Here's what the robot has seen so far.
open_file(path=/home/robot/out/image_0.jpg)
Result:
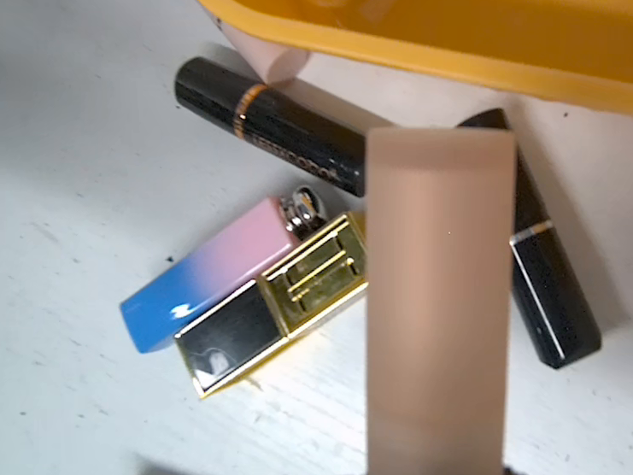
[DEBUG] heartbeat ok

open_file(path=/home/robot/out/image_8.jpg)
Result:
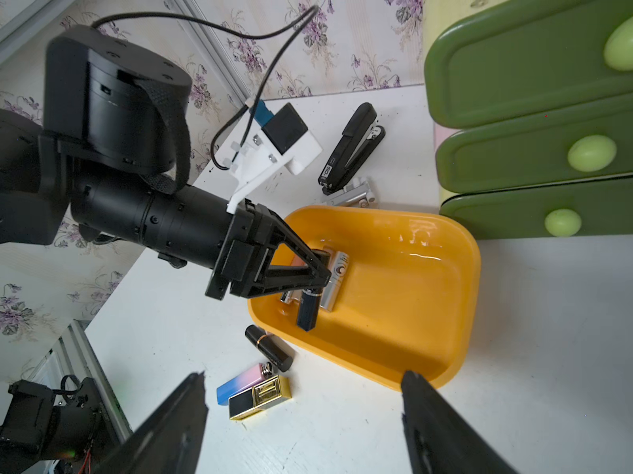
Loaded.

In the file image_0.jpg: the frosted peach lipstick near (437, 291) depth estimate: 8cm.
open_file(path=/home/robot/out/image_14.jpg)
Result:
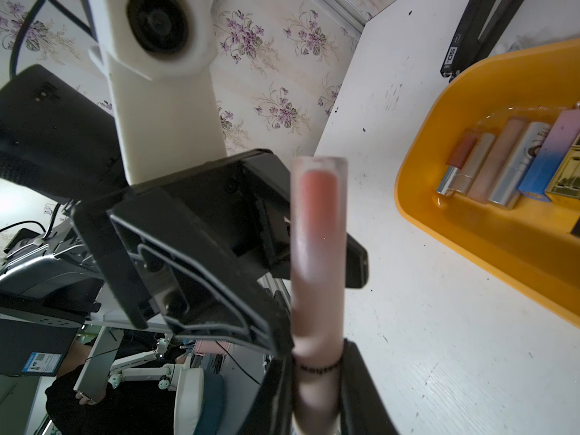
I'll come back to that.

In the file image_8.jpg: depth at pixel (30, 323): 55cm.
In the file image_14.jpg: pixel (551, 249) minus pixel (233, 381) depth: -57cm.
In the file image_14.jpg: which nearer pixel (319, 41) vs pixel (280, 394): Pixel (280, 394).
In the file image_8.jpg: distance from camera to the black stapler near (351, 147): 44cm.
